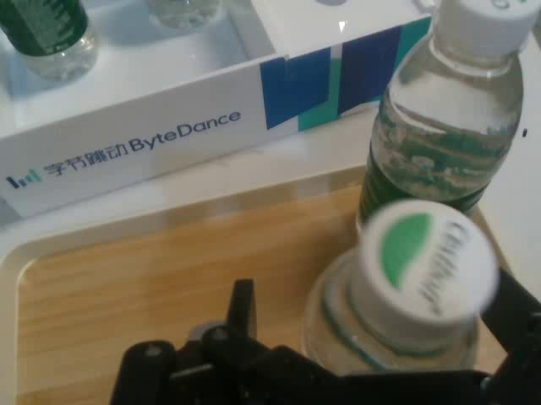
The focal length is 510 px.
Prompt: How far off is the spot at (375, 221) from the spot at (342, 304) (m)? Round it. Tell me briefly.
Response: I get 0.03 m.

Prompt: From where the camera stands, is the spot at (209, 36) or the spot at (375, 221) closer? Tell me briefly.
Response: The spot at (375, 221), it seems.

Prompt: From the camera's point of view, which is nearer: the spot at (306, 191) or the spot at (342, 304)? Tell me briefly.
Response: I'd say the spot at (342, 304).

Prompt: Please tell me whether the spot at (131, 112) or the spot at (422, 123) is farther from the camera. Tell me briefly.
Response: The spot at (131, 112) lies farther out.

